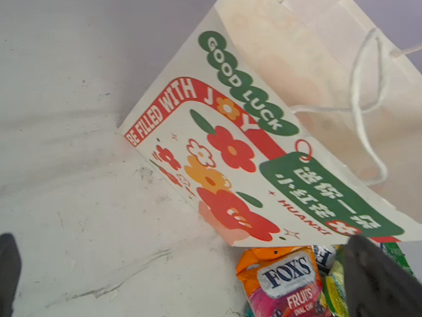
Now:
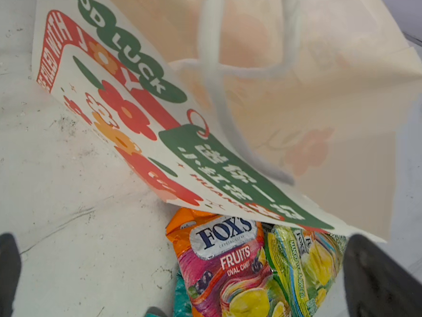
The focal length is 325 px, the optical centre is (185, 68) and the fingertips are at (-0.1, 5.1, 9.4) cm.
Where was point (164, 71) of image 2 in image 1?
[284, 113]
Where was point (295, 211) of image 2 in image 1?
[373, 219]
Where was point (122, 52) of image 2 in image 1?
[249, 103]
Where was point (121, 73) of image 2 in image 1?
[241, 118]
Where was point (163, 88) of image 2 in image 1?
[280, 125]
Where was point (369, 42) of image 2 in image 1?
[406, 96]
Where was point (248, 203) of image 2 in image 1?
[329, 221]
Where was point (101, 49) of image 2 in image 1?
[228, 102]
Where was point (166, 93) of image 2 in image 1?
[281, 129]
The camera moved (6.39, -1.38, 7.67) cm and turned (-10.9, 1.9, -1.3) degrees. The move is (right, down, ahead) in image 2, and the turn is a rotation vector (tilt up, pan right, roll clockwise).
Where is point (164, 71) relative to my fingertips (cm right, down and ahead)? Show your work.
Same point in image 1: (284, 113)
Lens distortion: small
Corrected for the turn = (284, 113) rotated by (10.9, -1.9, 1.3) degrees = (271, 53)
Parallax in x = 271 − 164 = 107 px
Pixels from centre = 271 − 185 = 86 px
Depth = (focal length × move right − pixels from centre × move ahead) ÷ parallax = (325 × 6.39 − 86 × 7.67) ÷ 107 = (2076.75 − 659.62) ÷ 107 = 1417.13 ÷ 107 = 13.2 cm
Right of the camera = (x − centre x) × depth ÷ focal length = (164 − 185) × 13.2 ÷ 325 = -0.9 cm
Down from the camera = (y − centre y) × depth ÷ focal length = (71 − 68) × 13.2 ÷ 325 = 0.1 cm
Offset = (right, down, depth) − fingertips = (-0.9, 0.1, 13.2) − (-0.1, 5.1, 9.4) = (-0.8, -5.0, 3.8) cm
Between the fingers? no
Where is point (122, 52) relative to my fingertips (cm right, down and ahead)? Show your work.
Same point in image 1: (249, 103)
Lens distortion: small
Corrected for the turn = (249, 103) rotated by (10.9, -1.9, 1.3) degrees = (238, 42)
Parallax in x = 238 − 122 = 116 px
Pixels from centre = 238 − 185 = 53 px
Depth = (focal length × move right − pixels from centre × move ahead) ÷ parallax = (325 × 6.39 − 53 × 7.67) ÷ 116 = (2076.75 − 406.51) ÷ 116 = 1670.24 ÷ 116 = 14.4 cm
Right of the camera = (x − centre x) × depth ÷ focal length = (122 − 185) × 14.4 ÷ 325 = -2.8 cm
Down from the camera = (y − centre y) × depth ÷ focal length = (52 − 68) × 14.4 ÷ 325 = -0.7 cm
Offset = (right, down, depth) − fingertips = (-2.8, -0.7, 14.4) − (-0.1, 5.1, 9.4) = (-2.7, -5.8, 5.0) cm
Between the fingers? no
